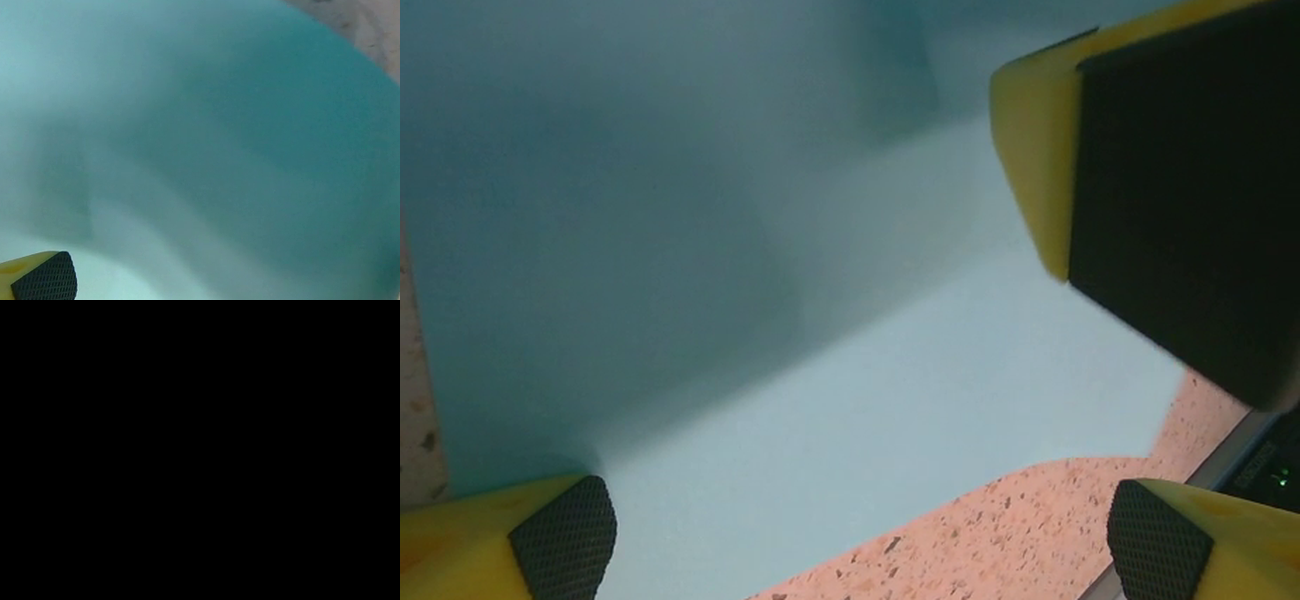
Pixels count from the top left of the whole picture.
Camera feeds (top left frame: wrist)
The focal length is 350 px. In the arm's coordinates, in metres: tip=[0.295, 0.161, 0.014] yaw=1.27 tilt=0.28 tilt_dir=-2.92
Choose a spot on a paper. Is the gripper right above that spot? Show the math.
Paper: at (217, 146)
Going straight down, the gripper lands at: (243, 254)
Offset right in the image: about -0.008 m
Offset up in the image: about 0.032 m
Image right, in the arm's axes = (cos(yaw), sin(yaw)) = (cos(1.27), sin(1.27)) = (0.296, 0.955)
Image up, in the arm's axes = (-sin(yaw), cos(yaw)) = (-0.955, 0.296)
Move = offset right * image right + offset up * image up = -0.008 * (0.296, 0.955) + 0.032 * (-0.955, 0.296) = (-0.033, 0.002) m
Goal = tip + move = (0.295, 0.161) + (-0.033, 0.002) = (0.262, 0.163) m
Distance to move = sqrt((-0.033)^2 + 0.002^2) = 0.033 m
Lined up (within 0.02 m)? 0.033 >= 0.02, so no
